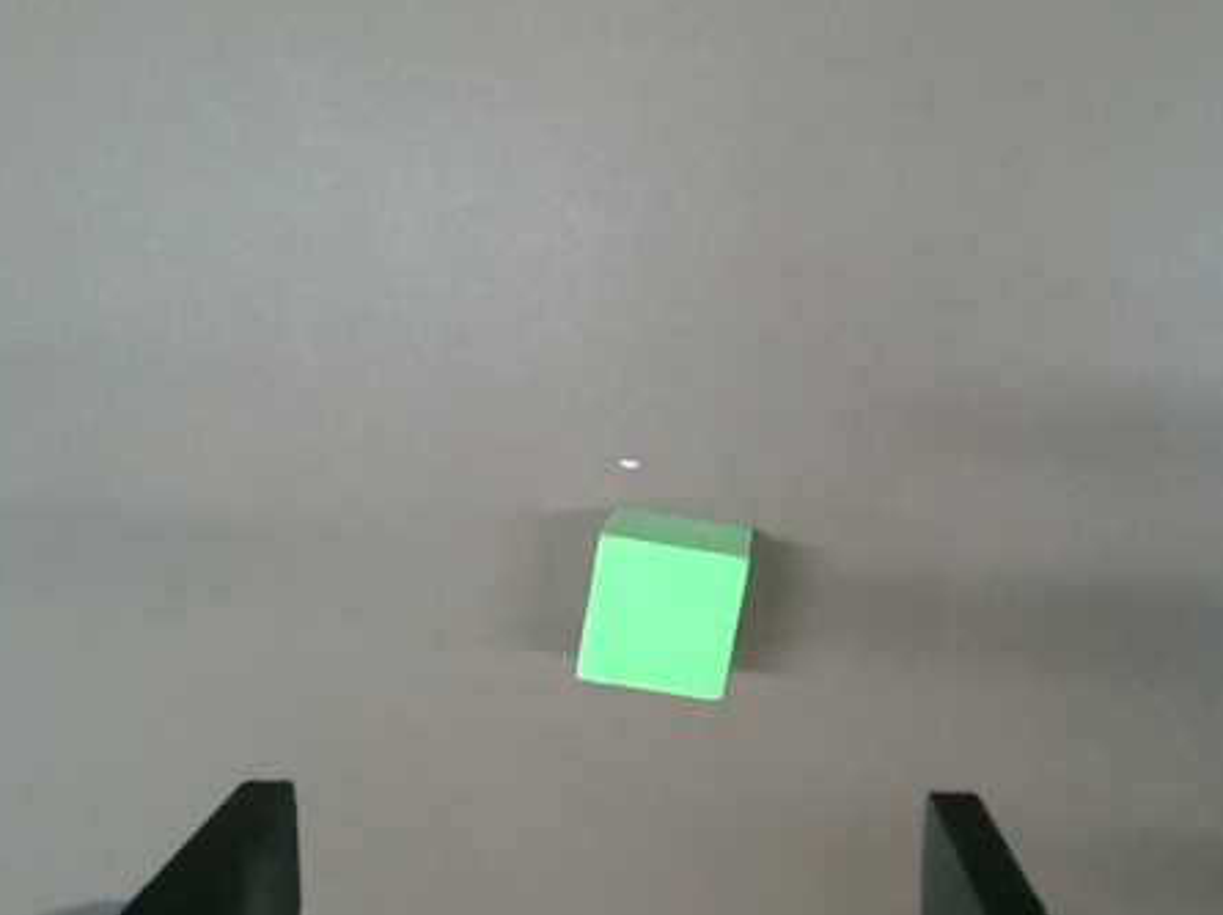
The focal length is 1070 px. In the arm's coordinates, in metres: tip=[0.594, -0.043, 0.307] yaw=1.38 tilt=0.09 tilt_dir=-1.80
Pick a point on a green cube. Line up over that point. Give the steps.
Green cube: pixel (666, 605)
Spot straight below the gripper: (714, 541)
Offset right in the image ≈ -0.018 m
Offset up in the image ≈ -0.023 m
Image right, in the arm's axes = (cos(yaw), sin(yaw)) = (cos(1.38), sin(1.38)) = (0.190, 0.982)
Image up, in the arm's axes = (-sin(yaw), cos(yaw)) = (-0.982, 0.190)
Move = offset right × image right + offset up × image up = -0.018 × (0.190, 0.982) + (-0.023) × (-0.982, 0.190) = (0.019, -0.022) m
Goal = tip + move = (0.594, -0.043) + (0.019, -0.022) = (0.613, -0.065) m
Distance to move = √(0.019² + (-0.022)²) = 0.029 m
Lined up before moving (within 0.02 m)? 0.029 ≥ 0.02, so no
